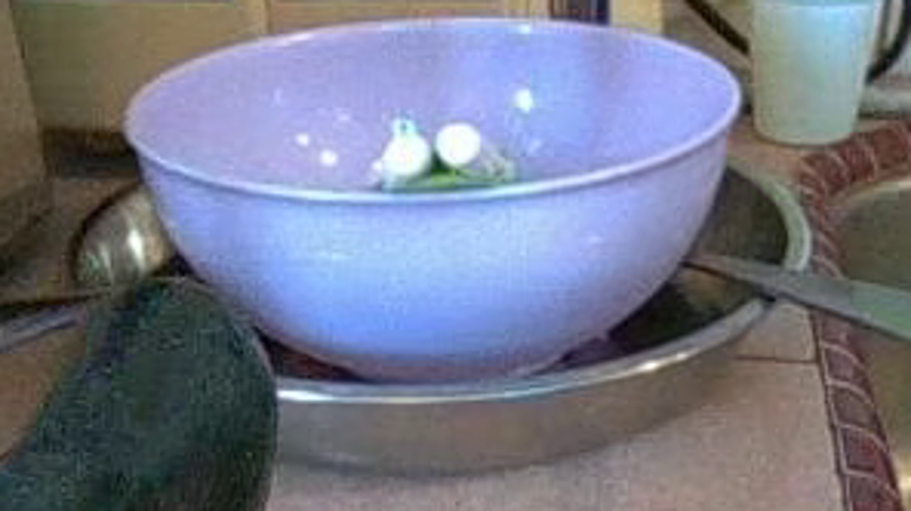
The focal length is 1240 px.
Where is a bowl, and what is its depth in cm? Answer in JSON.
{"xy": [389, 284], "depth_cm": 25.6}
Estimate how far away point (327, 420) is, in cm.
25.8
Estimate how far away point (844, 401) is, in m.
0.304
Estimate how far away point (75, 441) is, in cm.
7.9
